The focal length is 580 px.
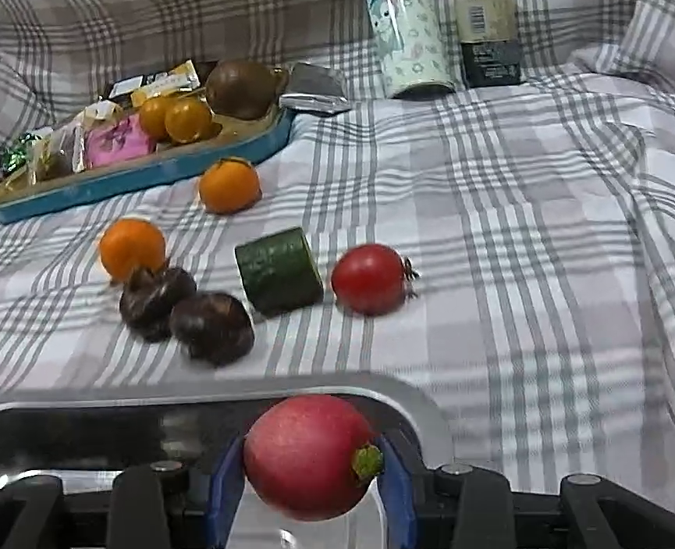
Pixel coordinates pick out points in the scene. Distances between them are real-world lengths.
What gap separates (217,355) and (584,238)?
0.207 metres

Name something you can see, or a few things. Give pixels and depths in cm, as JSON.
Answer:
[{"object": "pink-red radish", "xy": [307, 467], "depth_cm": 12.9}]

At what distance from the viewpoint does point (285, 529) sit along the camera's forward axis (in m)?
0.221

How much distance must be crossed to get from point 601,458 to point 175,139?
38.8cm

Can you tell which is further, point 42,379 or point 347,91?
point 347,91

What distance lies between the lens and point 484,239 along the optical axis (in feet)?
1.061

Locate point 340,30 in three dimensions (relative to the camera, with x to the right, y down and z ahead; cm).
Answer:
(0.5, -27.3, 61.5)

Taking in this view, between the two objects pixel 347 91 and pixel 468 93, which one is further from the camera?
pixel 347 91

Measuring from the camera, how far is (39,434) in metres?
0.264

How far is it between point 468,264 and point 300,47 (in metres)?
0.425

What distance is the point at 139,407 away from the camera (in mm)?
251

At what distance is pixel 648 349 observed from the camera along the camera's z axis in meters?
0.236

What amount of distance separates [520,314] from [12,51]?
0.678m

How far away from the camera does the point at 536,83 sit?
51.5cm

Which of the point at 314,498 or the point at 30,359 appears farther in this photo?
the point at 30,359

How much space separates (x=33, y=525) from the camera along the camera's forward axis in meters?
0.069

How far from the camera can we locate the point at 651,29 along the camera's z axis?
440 mm

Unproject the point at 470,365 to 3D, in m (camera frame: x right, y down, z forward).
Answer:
(0.058, 0.039, 0.249)
